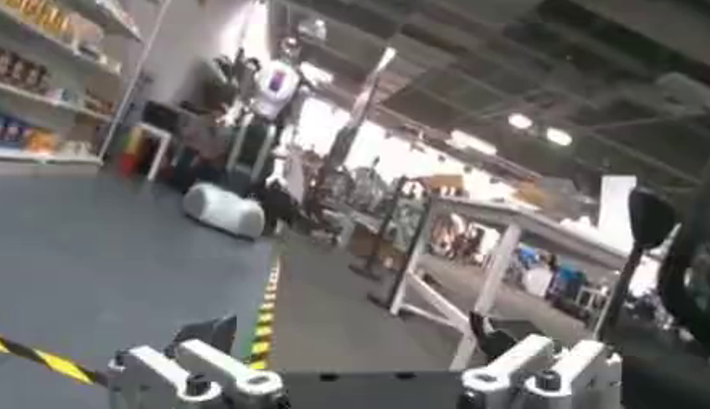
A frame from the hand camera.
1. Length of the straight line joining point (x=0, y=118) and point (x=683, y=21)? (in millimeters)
5102
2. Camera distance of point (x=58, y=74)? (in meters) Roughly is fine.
3.45
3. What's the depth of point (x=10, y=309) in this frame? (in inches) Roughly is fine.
52
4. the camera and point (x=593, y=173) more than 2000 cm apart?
No
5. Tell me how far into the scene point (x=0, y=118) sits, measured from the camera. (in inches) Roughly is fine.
109
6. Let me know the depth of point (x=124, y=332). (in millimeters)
1492
